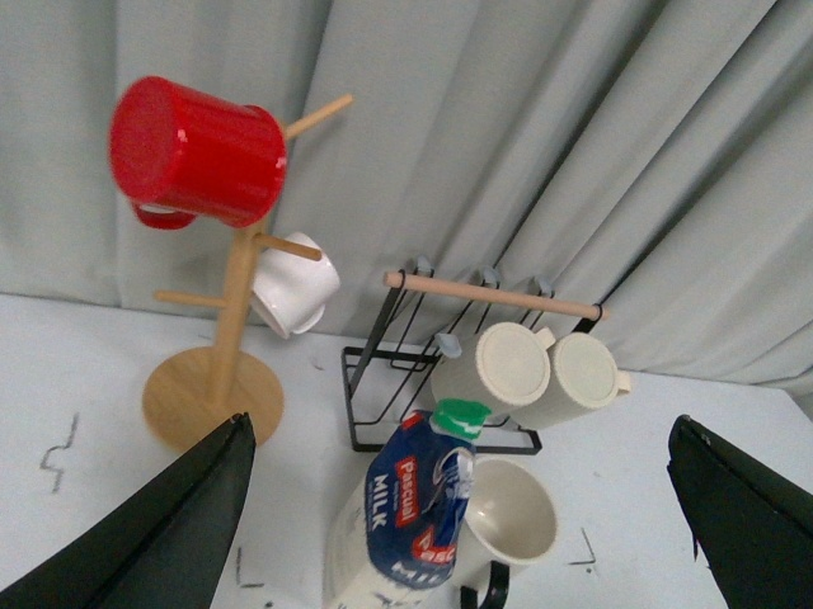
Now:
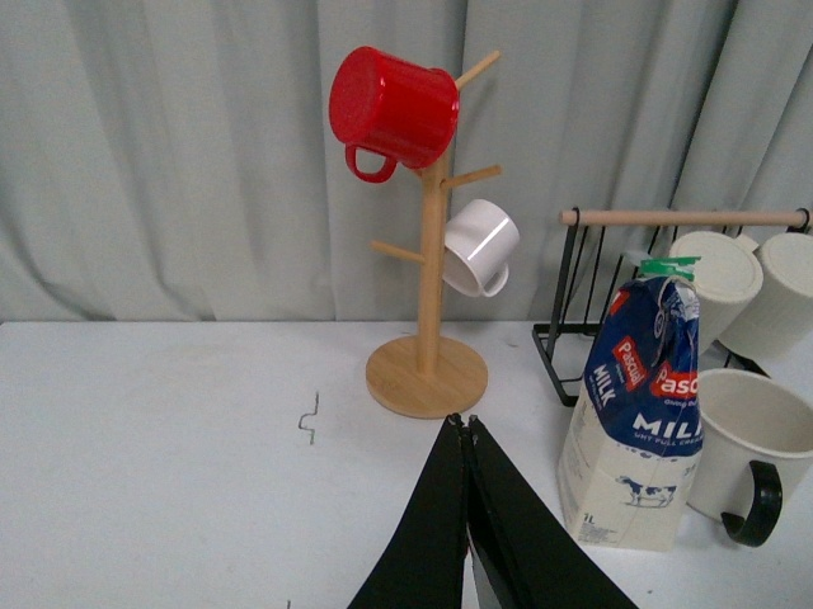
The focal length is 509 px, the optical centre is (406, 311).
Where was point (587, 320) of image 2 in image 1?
[400, 349]
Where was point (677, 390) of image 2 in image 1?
[435, 559]
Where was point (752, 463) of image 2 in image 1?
[493, 562]
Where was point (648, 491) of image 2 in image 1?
[397, 604]
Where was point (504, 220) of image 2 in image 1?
[326, 268]
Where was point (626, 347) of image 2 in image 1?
[409, 466]
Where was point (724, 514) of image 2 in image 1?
[463, 588]
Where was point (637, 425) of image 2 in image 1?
[395, 568]
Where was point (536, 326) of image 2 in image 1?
[347, 349]
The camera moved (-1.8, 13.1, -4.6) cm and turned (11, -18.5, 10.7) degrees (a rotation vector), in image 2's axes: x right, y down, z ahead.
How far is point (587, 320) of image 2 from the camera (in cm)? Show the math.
Match in image 1: (400, 349)
Lens distortion: small
Corrected for the turn = (400, 349) rotated by (-11, 18.5, -10.7) degrees = (590, 439)
Disparity in y = 439 - 320 = 119 px
Pixels from centre = 439 - 311 = 128 px
Depth = (focal length × move down - pixels from centre × move ahead) / disparity = (509 × 13.1 - 128 × (-4.6)) / 119 = (6667.9 - (-588.8)) / 119 = 7256.7 / 119 = 61.0 cm
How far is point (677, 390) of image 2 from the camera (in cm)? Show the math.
Match in image 1: (435, 559)
Lens distortion: small
Corrected for the turn = (435, 559) rotated by (-11, 18.5, -10.7) degrees = (694, 698)
Disparity in y = 698 - 390 = 308 px
Pixels from centre = 698 - 311 = 387 px
Depth = (focal length × move down - pixels from centre × move ahead) / disparity = (509 × 13.1 - 387 × (-4.6)) / 308 = (6667.9 - (-1780.2)) / 308 = 8448.1 / 308 = 27.4 cm
